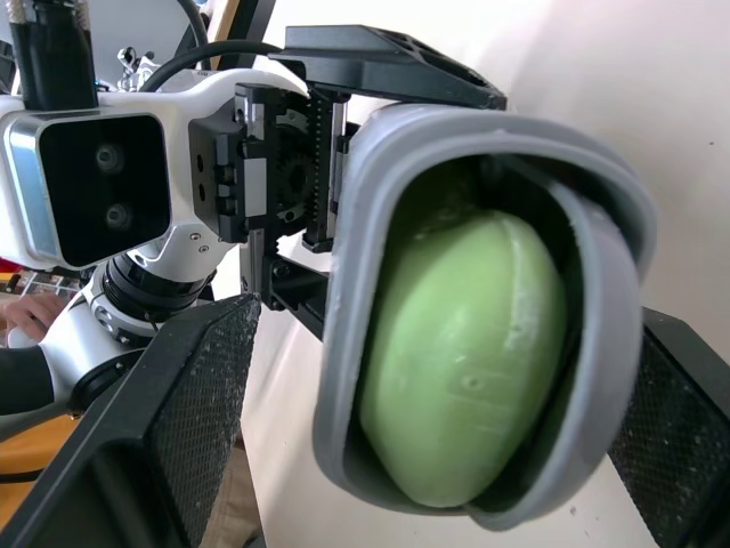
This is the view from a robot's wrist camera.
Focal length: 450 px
From the lens, the point at (405,160) is about 5 cm away.
The point at (95,371) appears at a camera distance of 29 cm.
The camera sees the point at (121,368) at a depth of 30 cm.
By my estimate, the point at (386,484) is 6 cm from the camera.
From the camera's viewpoint, the farther of the point at (25,371) and the point at (314,137) is the point at (25,371).
